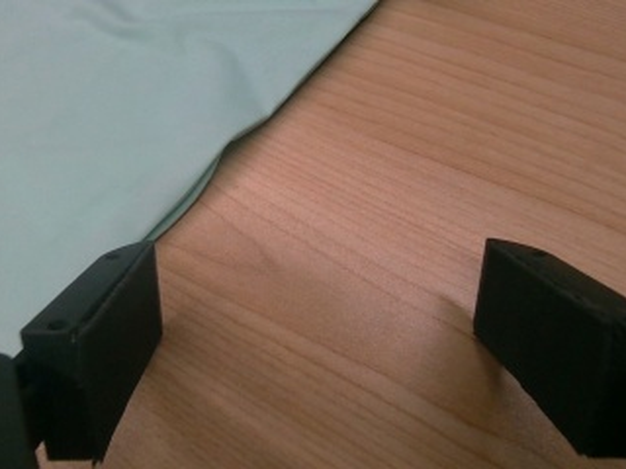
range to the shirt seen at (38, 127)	0.127 meters
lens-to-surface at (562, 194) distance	0.129 meters
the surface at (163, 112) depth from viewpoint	0.133 meters
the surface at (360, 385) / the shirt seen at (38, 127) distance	0.122 meters
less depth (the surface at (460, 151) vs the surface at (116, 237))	the surface at (116, 237)
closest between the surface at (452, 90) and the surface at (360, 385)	the surface at (360, 385)
